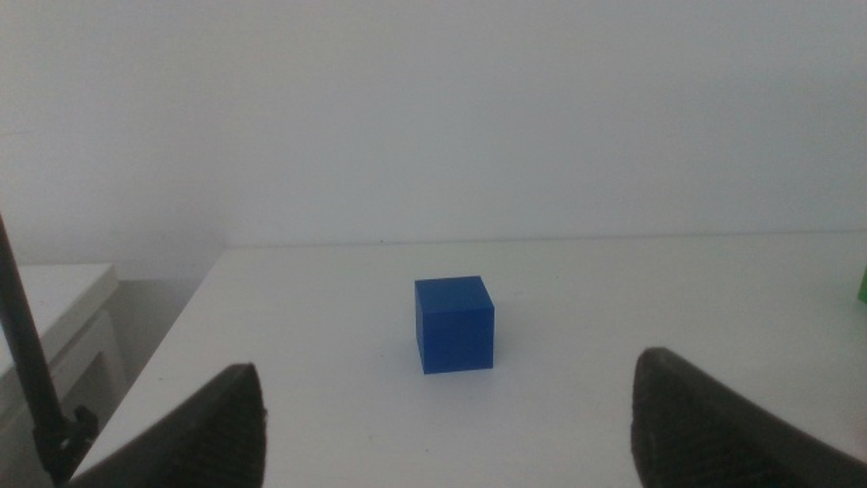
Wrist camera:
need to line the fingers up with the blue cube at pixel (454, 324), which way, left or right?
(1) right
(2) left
1
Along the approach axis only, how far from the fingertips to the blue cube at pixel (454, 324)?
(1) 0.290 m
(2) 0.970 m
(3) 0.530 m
1
